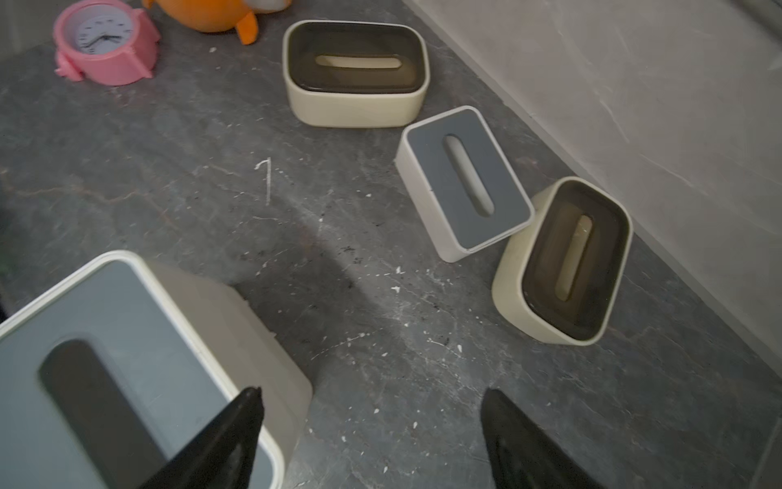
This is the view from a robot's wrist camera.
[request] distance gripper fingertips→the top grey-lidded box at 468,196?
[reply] Straight-line range from the fingertips to the top grey-lidded box at 468,196: 12.6 inches.
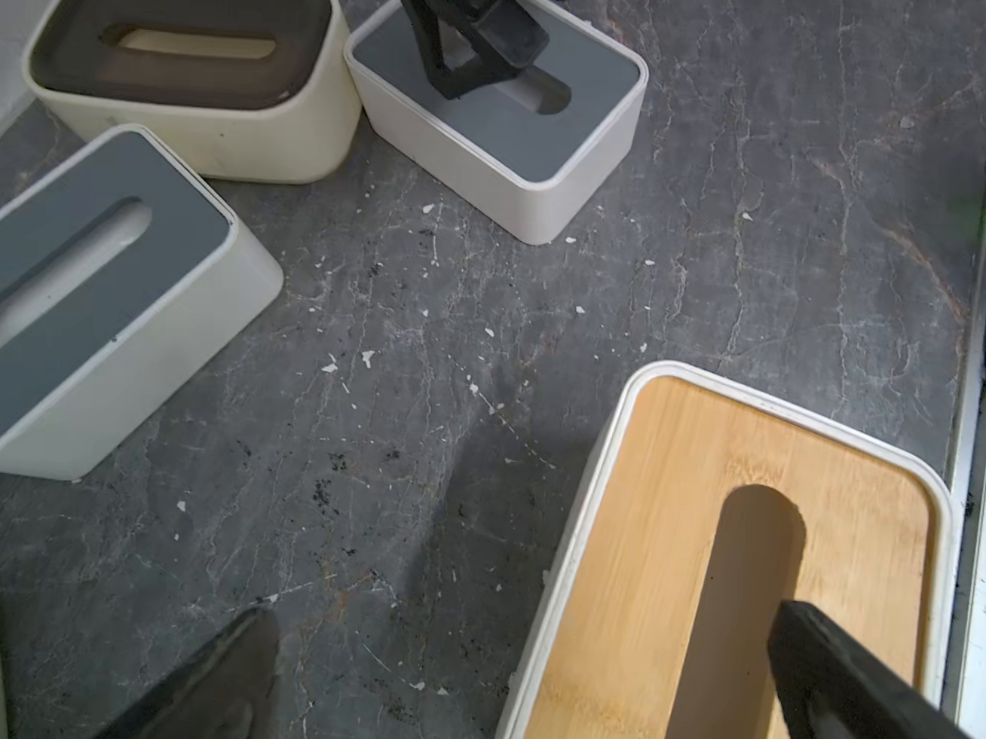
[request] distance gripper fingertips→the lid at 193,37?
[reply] Straight-line range from the fingertips to the lid at 193,37: 16.5 inches.
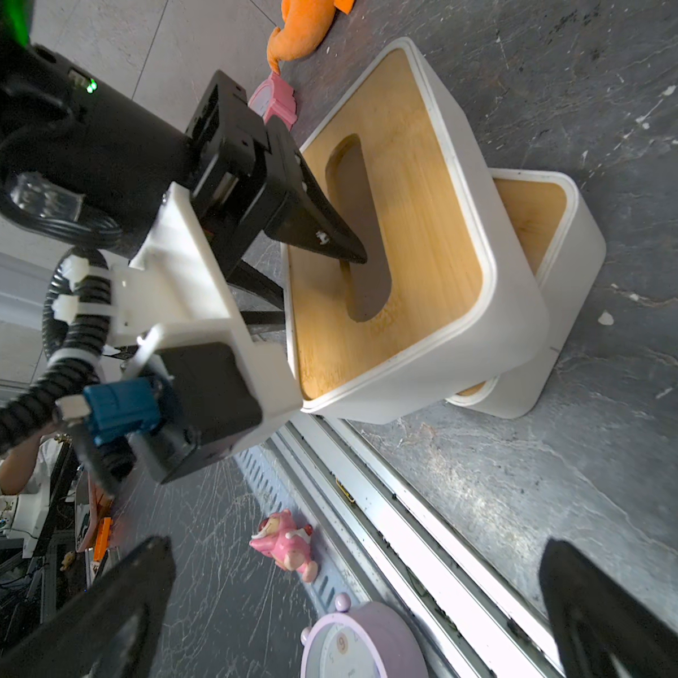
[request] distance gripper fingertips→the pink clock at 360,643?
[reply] Straight-line range from the fingertips to the pink clock at 360,643: 7.7 inches.
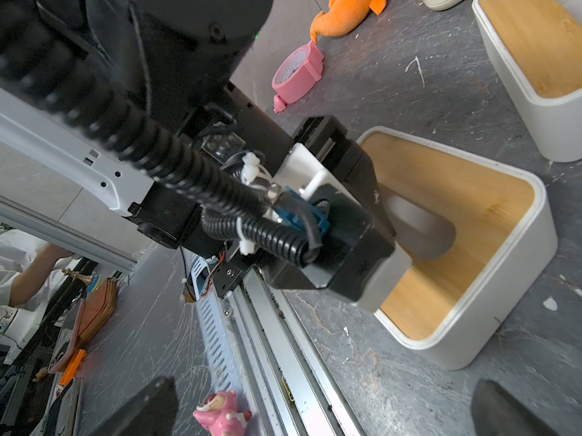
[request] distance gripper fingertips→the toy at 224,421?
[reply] Straight-line range from the fingertips to the toy at 224,421: 9.2 inches.
